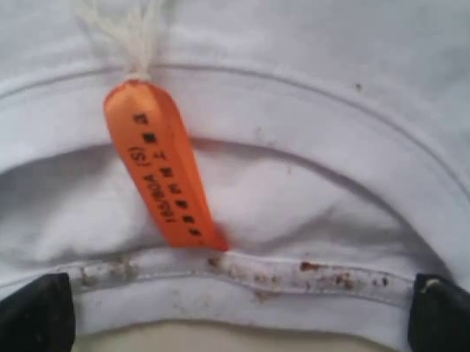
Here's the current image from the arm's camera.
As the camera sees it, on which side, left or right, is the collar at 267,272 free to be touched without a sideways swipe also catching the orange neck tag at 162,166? right
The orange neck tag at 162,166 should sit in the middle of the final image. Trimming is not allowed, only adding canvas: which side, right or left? left
